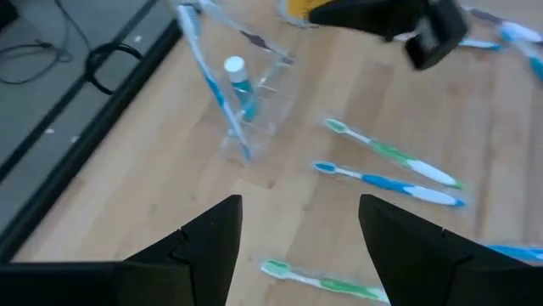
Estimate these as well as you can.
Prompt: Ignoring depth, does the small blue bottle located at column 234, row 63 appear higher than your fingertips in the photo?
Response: Yes.

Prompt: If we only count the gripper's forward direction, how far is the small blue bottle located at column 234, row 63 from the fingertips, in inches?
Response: Close to 8.9 in.

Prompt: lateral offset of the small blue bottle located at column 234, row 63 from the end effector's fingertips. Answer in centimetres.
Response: 5.5 cm left, more or less.

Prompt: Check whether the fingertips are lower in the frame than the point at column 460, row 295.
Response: No.

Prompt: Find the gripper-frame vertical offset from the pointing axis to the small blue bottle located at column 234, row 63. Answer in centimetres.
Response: It's 4.8 cm up in the gripper's frame.

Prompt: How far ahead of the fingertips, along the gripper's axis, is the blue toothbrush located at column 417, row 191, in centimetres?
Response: 19.4 cm in the pointing direction.

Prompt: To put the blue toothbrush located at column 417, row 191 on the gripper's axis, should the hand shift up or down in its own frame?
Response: Move down.

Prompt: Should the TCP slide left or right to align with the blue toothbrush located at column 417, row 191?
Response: That's right.

